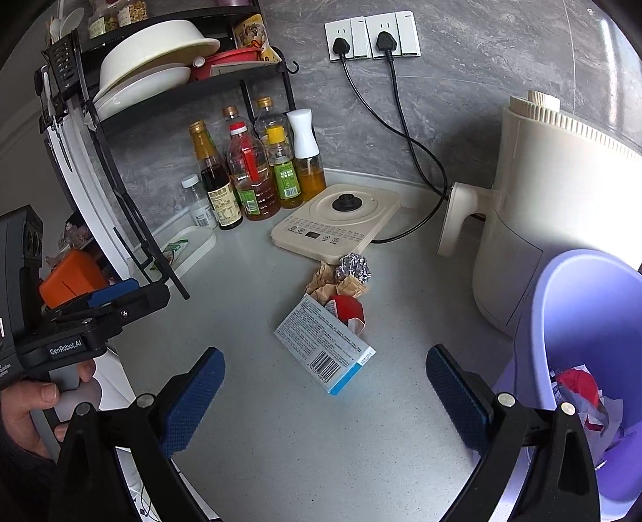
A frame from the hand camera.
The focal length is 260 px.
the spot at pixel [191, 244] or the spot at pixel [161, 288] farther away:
the spot at pixel [191, 244]
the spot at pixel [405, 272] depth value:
36.2 cm
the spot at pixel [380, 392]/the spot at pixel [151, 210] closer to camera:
the spot at pixel [380, 392]
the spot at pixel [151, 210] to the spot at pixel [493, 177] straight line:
69.8 cm
